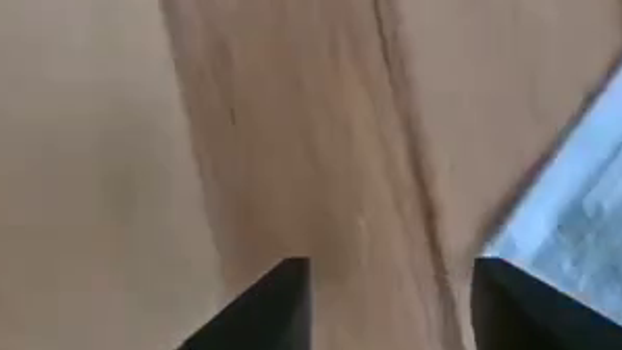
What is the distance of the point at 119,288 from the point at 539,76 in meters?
0.089

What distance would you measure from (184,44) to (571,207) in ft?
0.252

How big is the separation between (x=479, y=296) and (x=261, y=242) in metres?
0.046

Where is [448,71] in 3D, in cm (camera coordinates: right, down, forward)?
(2.5, -1.8, 12.0)

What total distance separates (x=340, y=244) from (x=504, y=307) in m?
0.046

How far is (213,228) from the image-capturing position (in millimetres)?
130

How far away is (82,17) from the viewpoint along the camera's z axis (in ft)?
0.403

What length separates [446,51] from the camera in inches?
4.70

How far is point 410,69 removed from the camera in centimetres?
12.1

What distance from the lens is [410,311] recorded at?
0.430ft

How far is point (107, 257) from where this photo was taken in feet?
0.437

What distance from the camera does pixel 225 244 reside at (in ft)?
0.429

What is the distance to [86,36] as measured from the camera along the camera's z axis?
0.124 metres

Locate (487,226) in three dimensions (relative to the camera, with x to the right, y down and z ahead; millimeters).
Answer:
(33, 10, 126)

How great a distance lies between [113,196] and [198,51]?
3.3cm

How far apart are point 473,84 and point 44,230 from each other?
0.086m

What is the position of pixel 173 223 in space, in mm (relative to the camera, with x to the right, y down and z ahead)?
(-26, 9, 131)

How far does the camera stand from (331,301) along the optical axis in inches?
5.19
